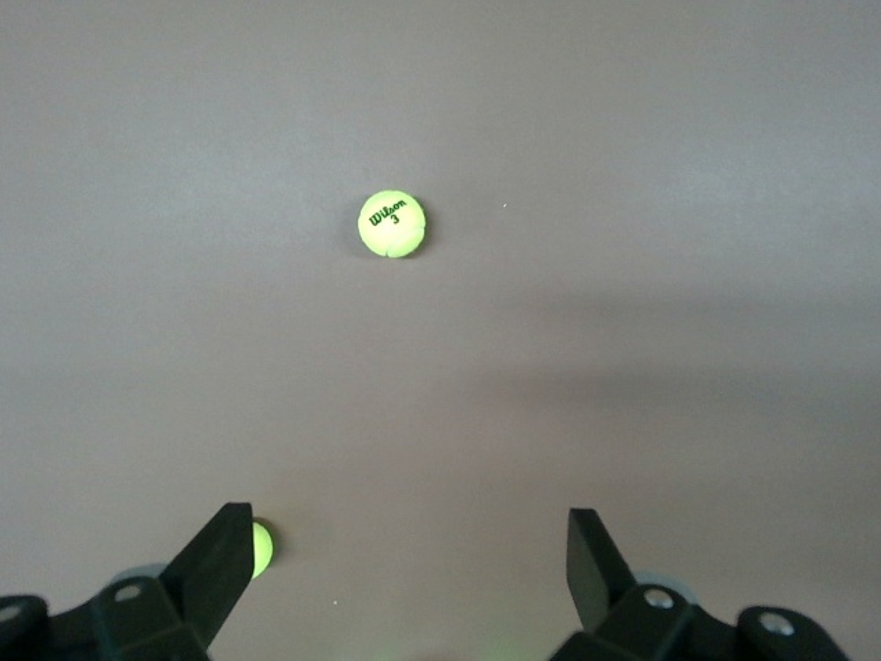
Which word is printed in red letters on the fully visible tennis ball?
It says Wilson, but in black letters
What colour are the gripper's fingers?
Black
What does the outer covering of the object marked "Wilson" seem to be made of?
Fuzzy felt
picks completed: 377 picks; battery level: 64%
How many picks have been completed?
377 picks
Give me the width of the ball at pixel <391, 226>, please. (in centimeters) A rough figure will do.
7
